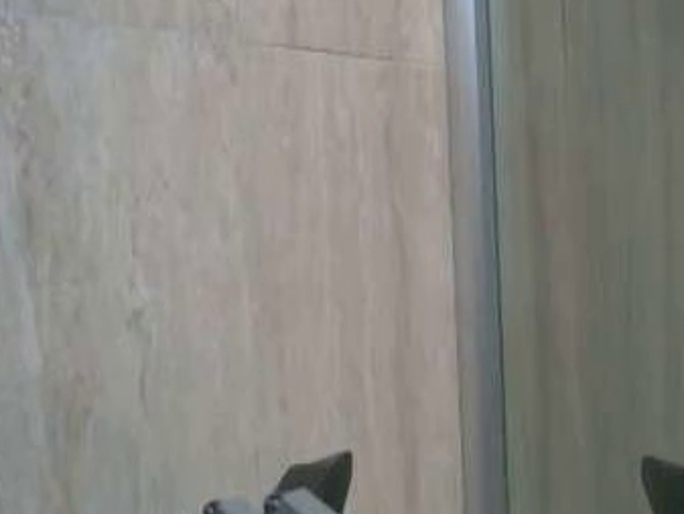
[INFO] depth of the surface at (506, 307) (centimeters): 73.2
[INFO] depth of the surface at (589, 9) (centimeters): 60.9
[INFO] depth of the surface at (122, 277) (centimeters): 52.4
